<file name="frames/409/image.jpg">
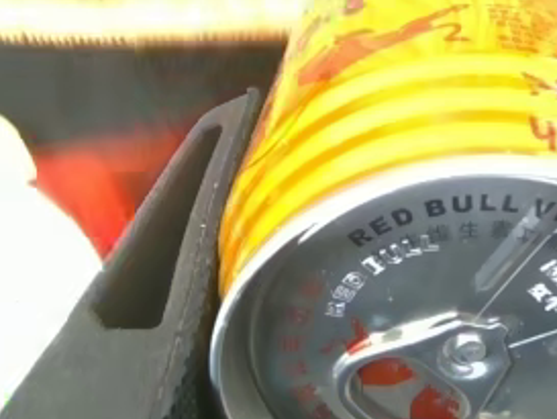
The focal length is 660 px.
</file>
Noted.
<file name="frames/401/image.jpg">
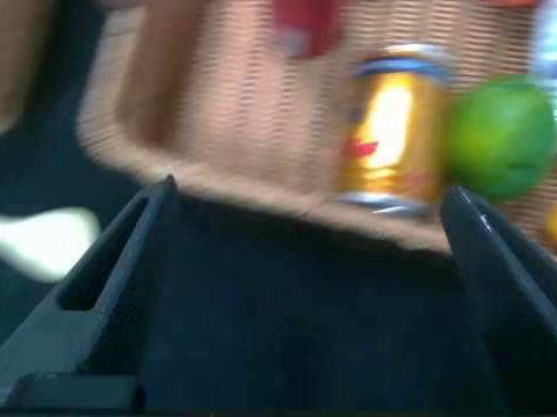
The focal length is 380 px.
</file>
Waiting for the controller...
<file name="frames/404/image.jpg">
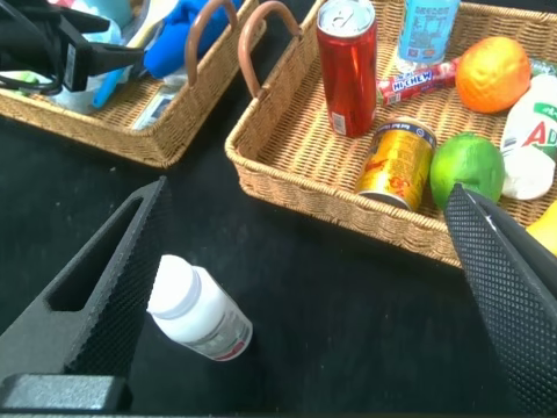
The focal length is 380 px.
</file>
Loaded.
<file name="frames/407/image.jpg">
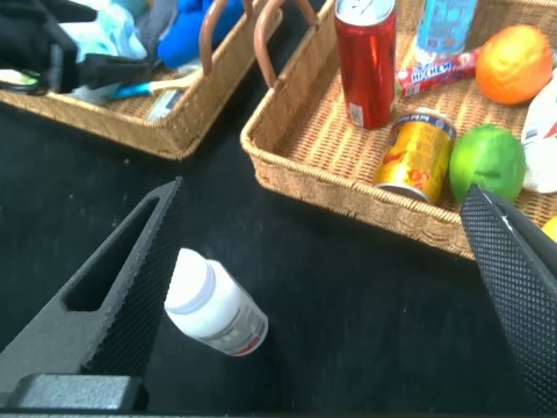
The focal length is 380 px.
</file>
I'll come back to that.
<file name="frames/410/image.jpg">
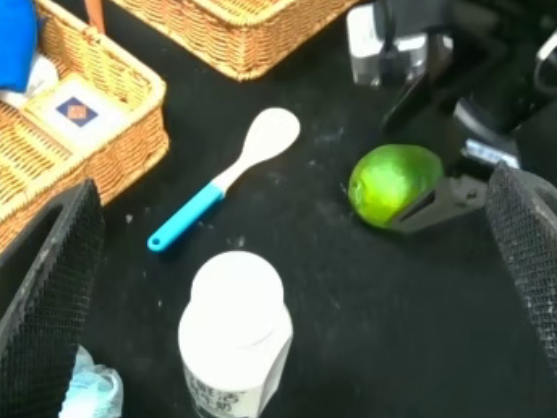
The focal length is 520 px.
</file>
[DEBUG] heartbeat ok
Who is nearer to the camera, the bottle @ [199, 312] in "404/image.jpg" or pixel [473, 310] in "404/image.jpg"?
The bottle @ [199, 312] in "404/image.jpg".
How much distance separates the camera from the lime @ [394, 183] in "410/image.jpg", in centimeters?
38.7 centimetres.
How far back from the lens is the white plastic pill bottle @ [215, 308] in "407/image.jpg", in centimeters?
25.8 centimetres.
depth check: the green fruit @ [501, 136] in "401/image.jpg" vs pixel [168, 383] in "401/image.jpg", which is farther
Pixel [168, 383] in "401/image.jpg".
